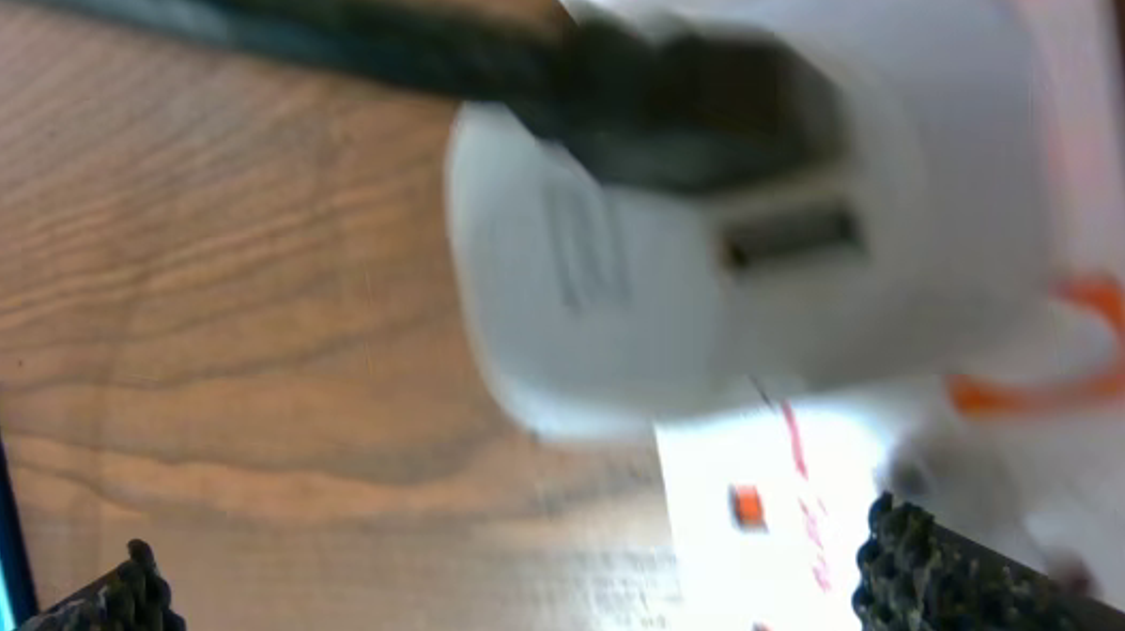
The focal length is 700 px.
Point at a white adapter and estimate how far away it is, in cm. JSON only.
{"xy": [664, 306], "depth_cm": 7.8}
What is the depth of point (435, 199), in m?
0.163
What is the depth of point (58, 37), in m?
0.235
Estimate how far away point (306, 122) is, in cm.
18.1
